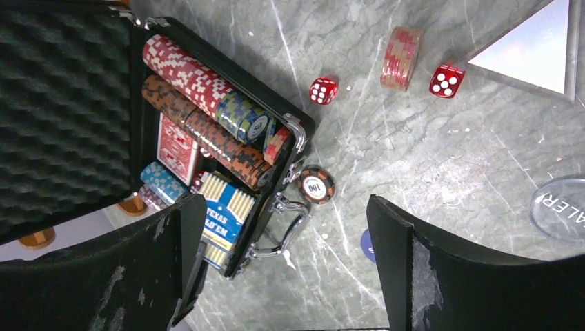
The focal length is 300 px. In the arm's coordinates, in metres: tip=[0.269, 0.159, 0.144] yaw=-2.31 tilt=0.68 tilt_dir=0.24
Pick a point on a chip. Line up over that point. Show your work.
Chip: pixel (315, 181)
Where the gripper would land: (383, 120)
Offset right in the image ≈ -0.059 m
Offset up in the image ≈ -0.075 m
Image right, in the arm's axes = (cos(yaw), sin(yaw)) = (cos(-2.31), sin(-2.31)) = (-0.674, -0.739)
Image up, in the arm's axes = (-sin(yaw), cos(yaw)) = (0.739, -0.674)
Move = offset right · image right + offset up · image up = -0.059 · (-0.674, -0.739) + (-0.075) · (0.739, -0.674) = (-0.016, 0.094) m
Goal = tip + move = (0.269, 0.159) + (-0.016, 0.094) = (0.253, 0.253) m
Distance to move = √((-0.016)² + 0.094²) = 0.095 m
Lined up before the move (within 0.02 m)? 0.095 ≥ 0.02, so no
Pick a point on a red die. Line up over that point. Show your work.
Red die: pixel (448, 77)
Where the gripper would land: (383, 120)
Offset right in the image ≈ 0.043 m
Offset up in the image ≈ 0.043 m
Image right, in the arm's axes = (cos(yaw), sin(yaw)) = (cos(-2.31), sin(-2.31)) = (-0.674, -0.739)
Image up, in the arm's axes = (-sin(yaw), cos(yaw)) = (0.739, -0.674)
Move = offset right · image right + offset up · image up = 0.043 · (-0.674, -0.739) + 0.043 · (0.739, -0.674) = (0.003, -0.061) m
Goal = tip + move = (0.269, 0.159) + (0.003, -0.061) = (0.272, 0.098) m
Distance to move = √(0.003² + (-0.061)²) = 0.061 m
Lined up before the move (within 0.02 m)? 0.061 ≥ 0.02, so no
